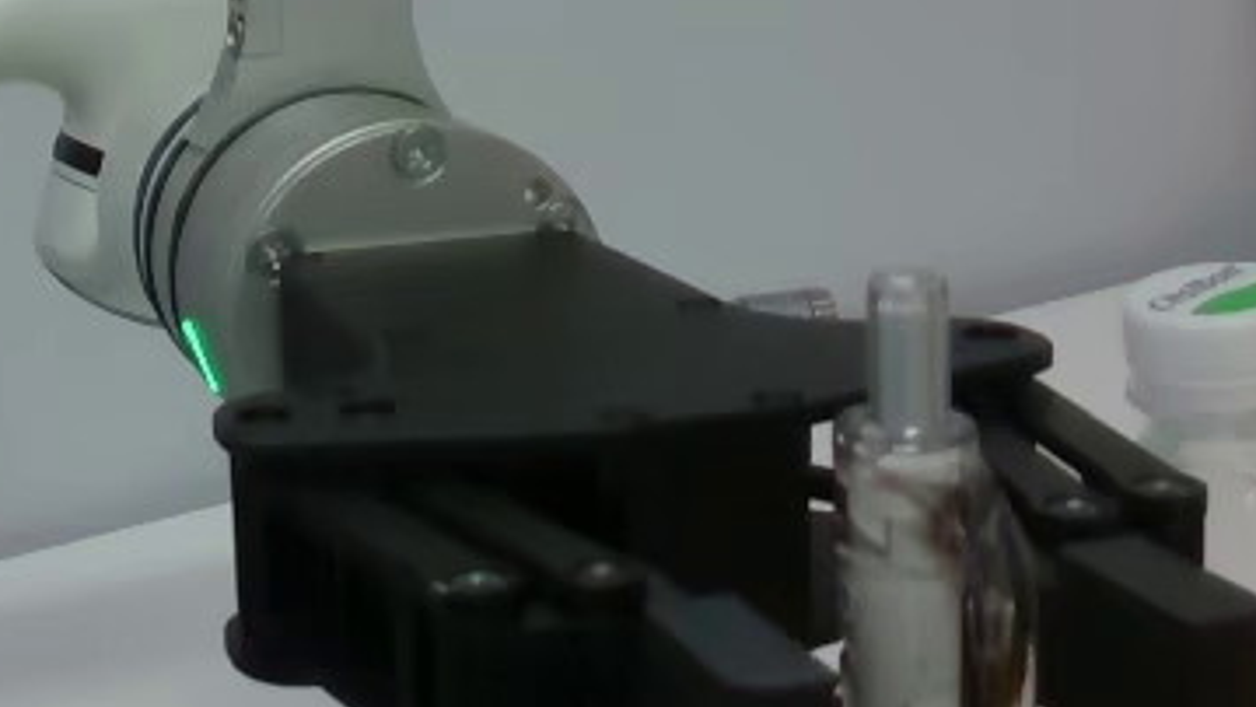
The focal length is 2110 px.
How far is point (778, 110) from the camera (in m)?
0.847
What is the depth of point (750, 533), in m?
0.220
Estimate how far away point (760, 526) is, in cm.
22.0
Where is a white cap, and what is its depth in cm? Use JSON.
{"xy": [1222, 334], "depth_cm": 36.8}
